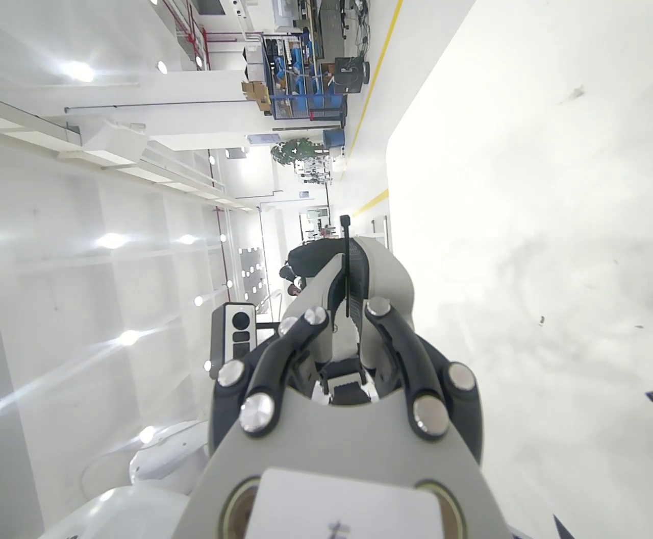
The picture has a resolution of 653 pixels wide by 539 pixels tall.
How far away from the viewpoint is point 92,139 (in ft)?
11.931

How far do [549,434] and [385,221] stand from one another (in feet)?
8.960

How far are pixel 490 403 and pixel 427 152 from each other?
1.387ft

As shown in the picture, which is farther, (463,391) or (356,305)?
(356,305)

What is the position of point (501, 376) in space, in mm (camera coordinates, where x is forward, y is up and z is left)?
(295, -162, -202)

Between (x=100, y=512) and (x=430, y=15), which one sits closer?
(x=100, y=512)

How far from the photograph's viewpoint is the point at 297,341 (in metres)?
0.077

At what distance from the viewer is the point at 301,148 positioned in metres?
5.203

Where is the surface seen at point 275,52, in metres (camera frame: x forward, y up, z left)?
(3.974, 3.495, 1.230)

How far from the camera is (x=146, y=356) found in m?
4.198

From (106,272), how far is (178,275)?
134.0 cm

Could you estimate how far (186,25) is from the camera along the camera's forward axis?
16.982ft

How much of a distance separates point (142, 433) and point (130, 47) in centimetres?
682.5

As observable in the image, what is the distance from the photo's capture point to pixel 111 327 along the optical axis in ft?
12.457

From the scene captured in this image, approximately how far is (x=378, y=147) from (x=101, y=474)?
20.043 feet

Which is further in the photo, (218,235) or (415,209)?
(218,235)

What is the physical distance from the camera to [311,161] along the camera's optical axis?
5869 mm

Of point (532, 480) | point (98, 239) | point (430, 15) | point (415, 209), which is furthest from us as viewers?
point (98, 239)

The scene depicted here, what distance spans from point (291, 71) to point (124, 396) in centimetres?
618.6

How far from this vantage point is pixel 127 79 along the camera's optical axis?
4.064m

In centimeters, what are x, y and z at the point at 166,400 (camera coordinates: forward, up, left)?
(435.9, -285.3, 344.3)

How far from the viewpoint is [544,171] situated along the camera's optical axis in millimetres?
216

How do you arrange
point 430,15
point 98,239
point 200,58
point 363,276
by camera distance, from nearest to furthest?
point 363,276
point 430,15
point 98,239
point 200,58
